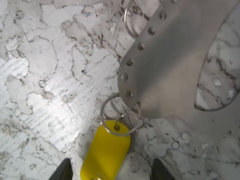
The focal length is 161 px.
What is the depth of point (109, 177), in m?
0.10
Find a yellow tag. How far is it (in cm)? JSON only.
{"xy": [105, 155], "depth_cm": 9.8}
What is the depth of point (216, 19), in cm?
9.1
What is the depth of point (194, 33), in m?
0.09
